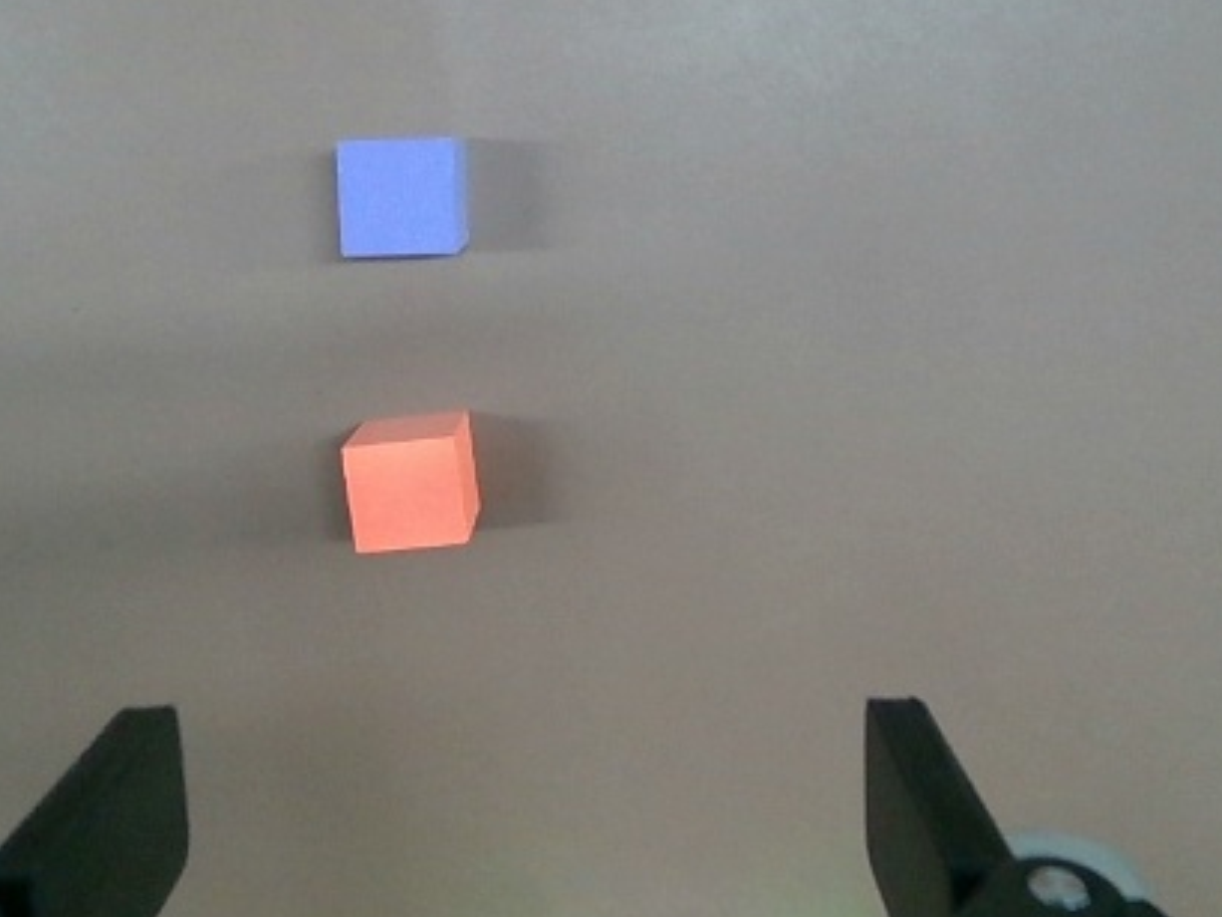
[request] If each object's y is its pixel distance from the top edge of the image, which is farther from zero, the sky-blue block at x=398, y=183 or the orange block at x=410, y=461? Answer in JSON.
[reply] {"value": "the orange block"}
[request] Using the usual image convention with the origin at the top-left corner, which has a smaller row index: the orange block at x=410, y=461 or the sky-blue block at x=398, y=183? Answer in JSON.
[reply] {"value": "the sky-blue block"}
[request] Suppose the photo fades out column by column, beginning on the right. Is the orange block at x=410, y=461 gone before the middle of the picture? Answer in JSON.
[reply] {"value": "no"}
